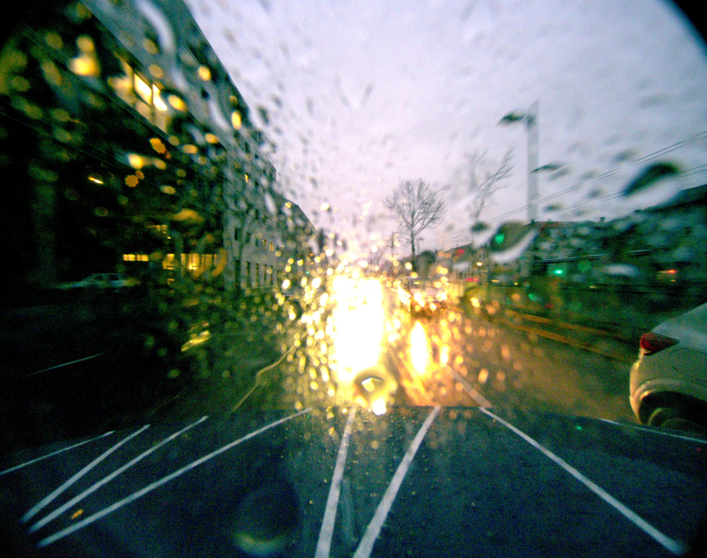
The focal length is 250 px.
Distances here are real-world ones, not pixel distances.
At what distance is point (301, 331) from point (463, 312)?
22.2 feet

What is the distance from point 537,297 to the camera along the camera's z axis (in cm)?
733

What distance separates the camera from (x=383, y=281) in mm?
63578

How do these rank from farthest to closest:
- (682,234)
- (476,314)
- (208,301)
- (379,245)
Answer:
1. (379,245)
2. (682,234)
3. (208,301)
4. (476,314)

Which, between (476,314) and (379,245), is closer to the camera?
(476,314)

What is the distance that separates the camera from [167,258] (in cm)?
2609

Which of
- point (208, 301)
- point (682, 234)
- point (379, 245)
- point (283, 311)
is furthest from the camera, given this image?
point (379, 245)

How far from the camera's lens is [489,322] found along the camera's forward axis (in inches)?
331

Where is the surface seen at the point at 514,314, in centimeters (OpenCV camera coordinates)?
(525, 108, 815)

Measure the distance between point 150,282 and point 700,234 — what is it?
6431cm

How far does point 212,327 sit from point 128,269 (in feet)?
61.5

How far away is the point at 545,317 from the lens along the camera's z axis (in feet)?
23.7

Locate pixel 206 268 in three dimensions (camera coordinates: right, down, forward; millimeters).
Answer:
(-15466, -1381, 25964)

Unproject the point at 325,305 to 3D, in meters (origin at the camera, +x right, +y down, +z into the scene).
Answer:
(-1.85, 1.47, 15.75)

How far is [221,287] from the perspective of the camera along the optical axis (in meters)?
24.5

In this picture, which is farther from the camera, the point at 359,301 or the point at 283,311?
the point at 359,301

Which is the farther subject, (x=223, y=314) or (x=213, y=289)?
(x=213, y=289)

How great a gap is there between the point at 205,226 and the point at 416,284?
2480cm

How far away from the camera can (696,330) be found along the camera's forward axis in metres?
1.76

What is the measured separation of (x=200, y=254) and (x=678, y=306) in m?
30.4

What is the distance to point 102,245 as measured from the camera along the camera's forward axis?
2575 cm

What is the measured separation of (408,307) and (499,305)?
3752mm

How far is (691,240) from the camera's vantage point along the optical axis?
111 feet
